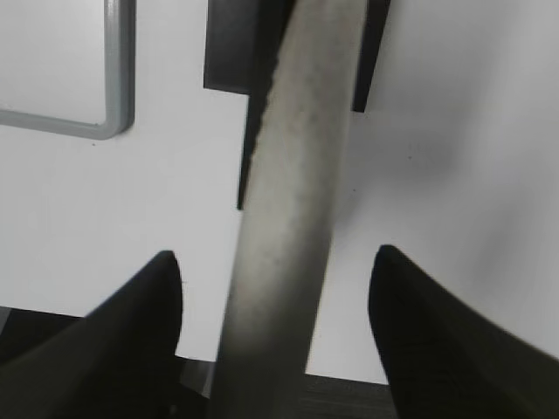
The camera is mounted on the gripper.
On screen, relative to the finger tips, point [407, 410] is lower.
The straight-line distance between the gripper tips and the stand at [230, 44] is 11.9 centimeters.
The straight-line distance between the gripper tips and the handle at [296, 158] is 5.6 centimeters.
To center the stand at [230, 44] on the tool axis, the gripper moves 1.9 centimeters left and 5.5 centimeters up.
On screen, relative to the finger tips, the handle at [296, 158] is higher.
